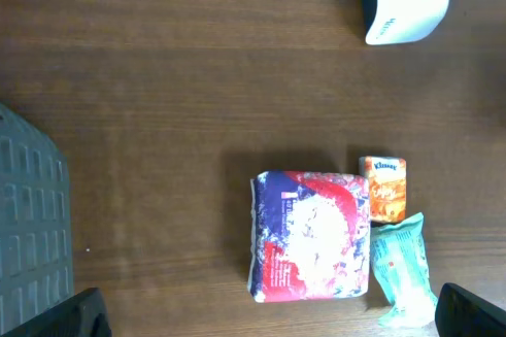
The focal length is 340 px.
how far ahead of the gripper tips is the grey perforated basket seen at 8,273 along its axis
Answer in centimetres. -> Roughly 11.1 cm.
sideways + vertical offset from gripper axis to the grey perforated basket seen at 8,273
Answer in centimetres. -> Left 18.7 cm, then down 8.6 cm.
